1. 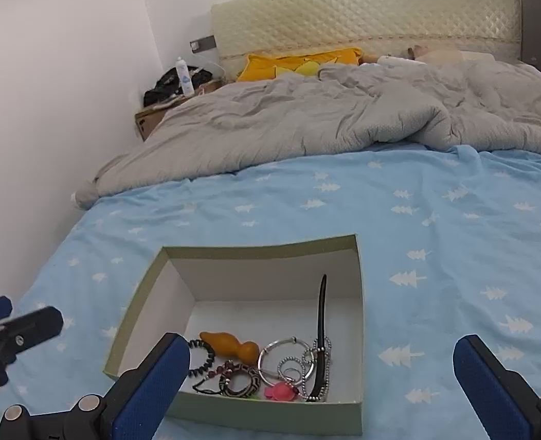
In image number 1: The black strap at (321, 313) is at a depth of 33 cm.
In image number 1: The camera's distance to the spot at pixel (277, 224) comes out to 54 cm.
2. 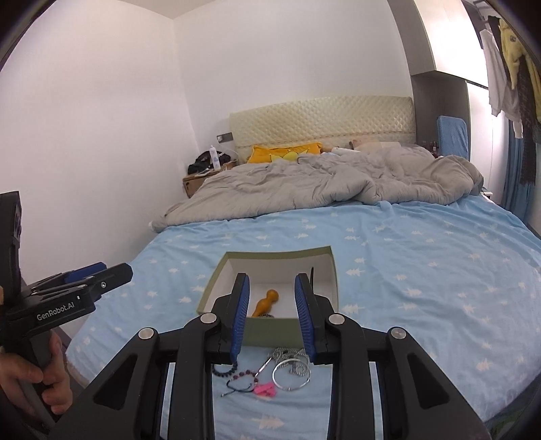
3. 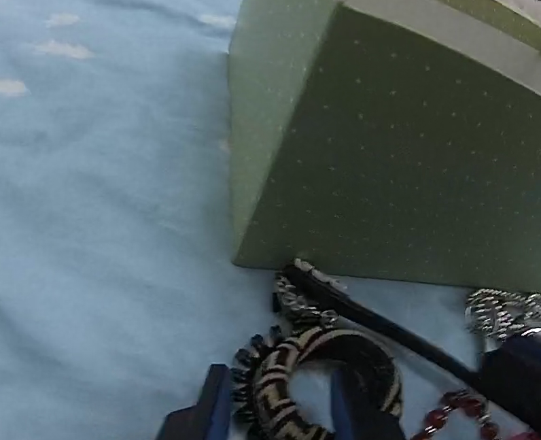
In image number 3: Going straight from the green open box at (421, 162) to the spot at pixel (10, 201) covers 16 cm.
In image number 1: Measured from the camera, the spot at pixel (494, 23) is 113 cm away.
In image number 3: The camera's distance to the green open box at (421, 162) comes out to 12 cm.
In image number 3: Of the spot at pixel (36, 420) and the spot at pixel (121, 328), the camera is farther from the spot at pixel (121, 328).
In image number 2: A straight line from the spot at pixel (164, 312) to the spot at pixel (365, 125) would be 189 cm long.
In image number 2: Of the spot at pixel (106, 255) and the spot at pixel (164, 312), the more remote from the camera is the spot at pixel (106, 255).
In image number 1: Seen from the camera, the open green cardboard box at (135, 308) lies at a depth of 32 cm.
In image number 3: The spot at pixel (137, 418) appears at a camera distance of 11 cm.
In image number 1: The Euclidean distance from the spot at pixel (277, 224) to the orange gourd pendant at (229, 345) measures 25 cm.
